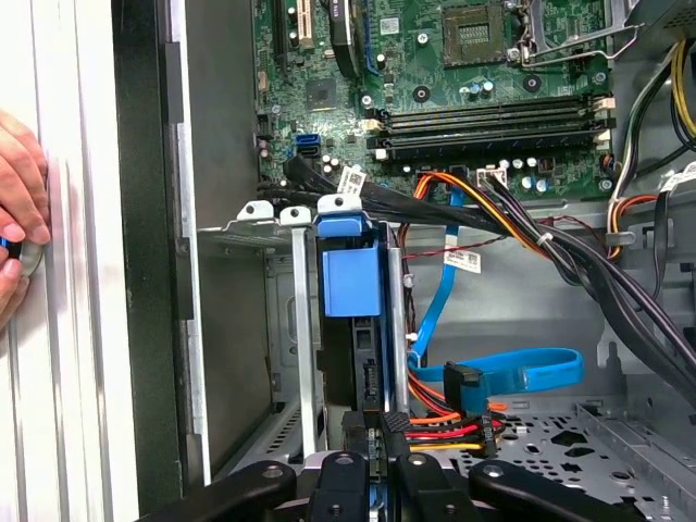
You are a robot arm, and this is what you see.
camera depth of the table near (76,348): 35.9 cm
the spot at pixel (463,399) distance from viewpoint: 17.3 cm
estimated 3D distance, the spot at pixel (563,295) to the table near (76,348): 38.9 cm
